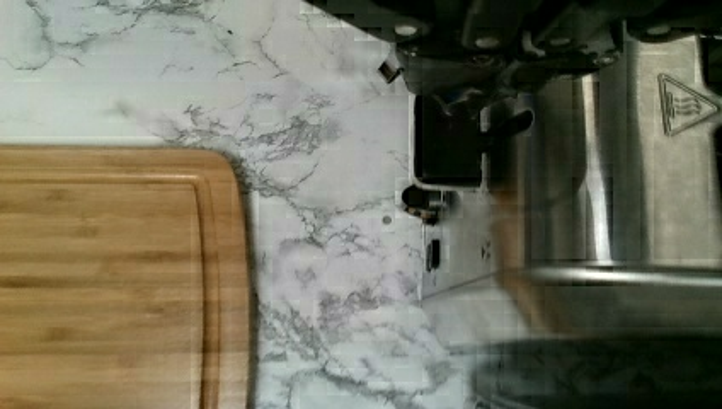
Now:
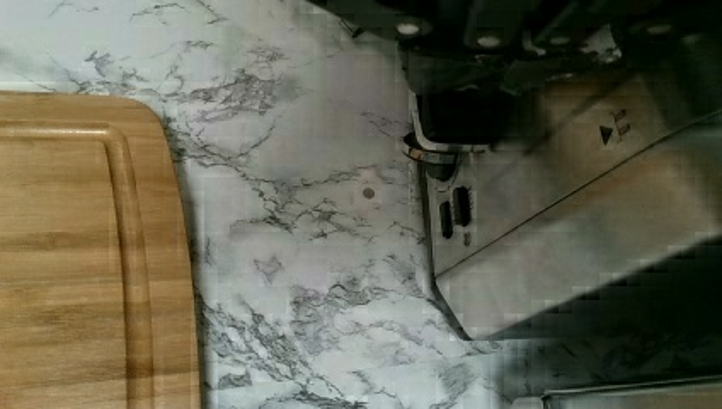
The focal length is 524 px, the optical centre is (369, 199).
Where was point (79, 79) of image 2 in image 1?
[179, 127]
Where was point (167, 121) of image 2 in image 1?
[240, 161]
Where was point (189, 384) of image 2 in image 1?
[243, 360]
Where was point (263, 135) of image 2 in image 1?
[308, 171]
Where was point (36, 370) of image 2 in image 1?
[149, 342]
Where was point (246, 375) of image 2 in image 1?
[283, 354]
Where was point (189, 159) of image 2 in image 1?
[254, 191]
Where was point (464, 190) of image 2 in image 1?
[437, 242]
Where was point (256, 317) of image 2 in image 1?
[293, 313]
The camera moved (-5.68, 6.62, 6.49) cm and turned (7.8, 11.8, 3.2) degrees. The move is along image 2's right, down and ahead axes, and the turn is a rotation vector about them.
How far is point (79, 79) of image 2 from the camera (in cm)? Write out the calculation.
Match in image 1: (179, 127)
Lens distortion: small
With the camera's turn undone = (179, 127) rotated by (-7.8, -11.8, -3.2) degrees = (45, 210)
Parallax in y = 210 - 79 = 131 px
Pixels from centre = 210 - 199 = 11 px
Depth = (focal length * move down - pixels from centre * move ahead) / parallax = (524 * 6.62 - 11 * 6.49) / 131 = (3468.88 - 71.39) / 131 = 3397.49 / 131 = 25.9 cm
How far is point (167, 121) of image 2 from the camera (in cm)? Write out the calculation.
Match in image 1: (240, 161)
Lens distortion: small
With the camera's turn undone = (240, 161) rotated by (-7.8, -11.8, -3.2) degrees = (117, 244)
Parallax in y = 244 - 121 = 123 px
Pixels from centre = 244 - 199 = 45 px
Depth = (focal length * move down - pixels from centre * move ahead) / parallax = (524 * 6.62 - 45 * 6.49) / 123 = (3468.88 - 292.05) / 123 = 3176.83 / 123 = 25.8 cm
